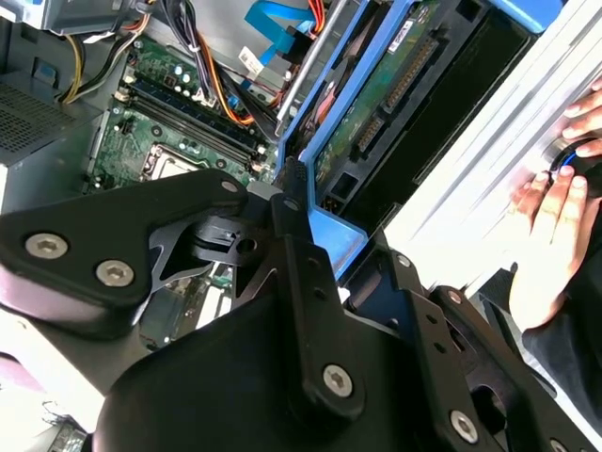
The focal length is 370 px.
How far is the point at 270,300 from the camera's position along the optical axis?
8.4 centimetres

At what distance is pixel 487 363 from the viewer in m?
0.101

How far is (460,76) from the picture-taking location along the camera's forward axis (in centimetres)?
11.5

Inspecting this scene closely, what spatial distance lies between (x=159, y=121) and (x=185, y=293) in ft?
0.687

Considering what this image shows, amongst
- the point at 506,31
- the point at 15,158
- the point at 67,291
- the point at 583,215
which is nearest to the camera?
the point at 67,291

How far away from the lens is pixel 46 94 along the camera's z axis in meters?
0.366

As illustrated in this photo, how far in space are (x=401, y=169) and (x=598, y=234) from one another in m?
0.478

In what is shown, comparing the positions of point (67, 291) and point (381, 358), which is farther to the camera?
point (381, 358)

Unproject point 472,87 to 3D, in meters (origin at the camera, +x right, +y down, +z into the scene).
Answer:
(0.054, -0.042, 0.115)

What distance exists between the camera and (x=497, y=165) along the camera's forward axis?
430 millimetres

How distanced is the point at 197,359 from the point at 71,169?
1.309ft

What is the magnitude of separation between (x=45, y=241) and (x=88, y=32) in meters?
0.277

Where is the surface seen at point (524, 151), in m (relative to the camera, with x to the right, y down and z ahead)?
(0.256, -0.082, 0.421)

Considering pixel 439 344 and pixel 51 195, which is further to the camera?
pixel 51 195

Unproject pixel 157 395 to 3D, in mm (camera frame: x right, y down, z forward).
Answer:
(-21, 26, 56)

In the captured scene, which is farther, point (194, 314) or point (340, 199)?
point (194, 314)

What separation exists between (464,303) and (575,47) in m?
0.386

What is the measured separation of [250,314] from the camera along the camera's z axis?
0.078 metres

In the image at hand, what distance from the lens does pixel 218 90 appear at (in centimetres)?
32.3

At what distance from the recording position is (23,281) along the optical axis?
61 mm

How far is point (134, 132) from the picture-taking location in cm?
39.7

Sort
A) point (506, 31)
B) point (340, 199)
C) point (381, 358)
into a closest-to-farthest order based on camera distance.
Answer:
1. point (381, 358)
2. point (506, 31)
3. point (340, 199)

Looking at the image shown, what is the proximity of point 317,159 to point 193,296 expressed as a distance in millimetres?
359
